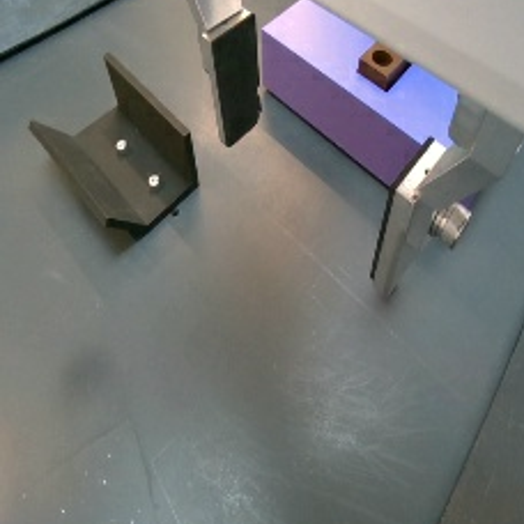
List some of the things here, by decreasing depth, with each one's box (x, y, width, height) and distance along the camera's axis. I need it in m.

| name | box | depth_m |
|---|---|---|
| brown square nut | [359, 44, 50, 48] | 0.334 |
| black metal bracket | [30, 55, 168, 184] | 0.334 |

